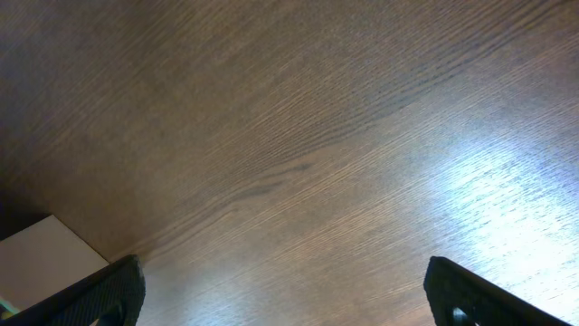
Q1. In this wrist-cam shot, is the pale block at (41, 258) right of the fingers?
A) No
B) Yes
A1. A

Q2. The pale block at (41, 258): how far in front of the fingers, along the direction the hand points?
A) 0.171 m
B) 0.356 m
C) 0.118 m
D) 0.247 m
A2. A

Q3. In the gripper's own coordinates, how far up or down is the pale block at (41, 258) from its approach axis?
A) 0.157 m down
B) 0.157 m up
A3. A

